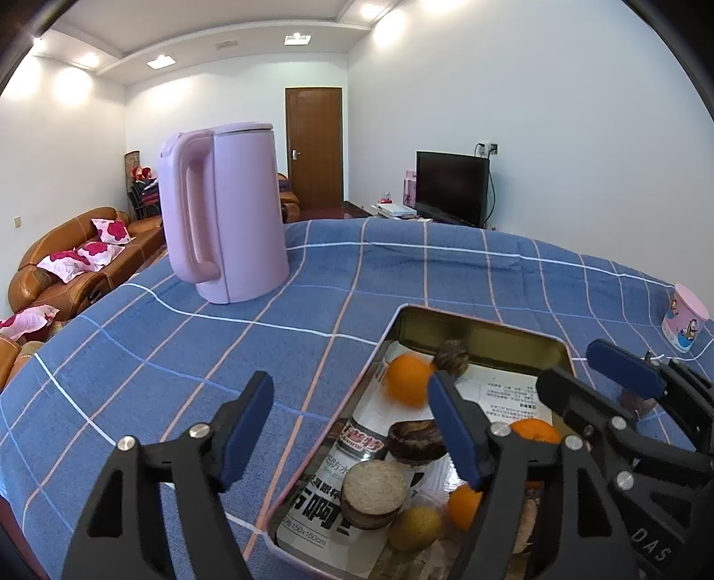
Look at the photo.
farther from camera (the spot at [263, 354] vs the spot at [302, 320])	the spot at [302, 320]
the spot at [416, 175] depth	193 cm
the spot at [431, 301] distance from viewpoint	31 cm
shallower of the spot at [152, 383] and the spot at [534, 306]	the spot at [152, 383]
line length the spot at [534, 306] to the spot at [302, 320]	29 cm
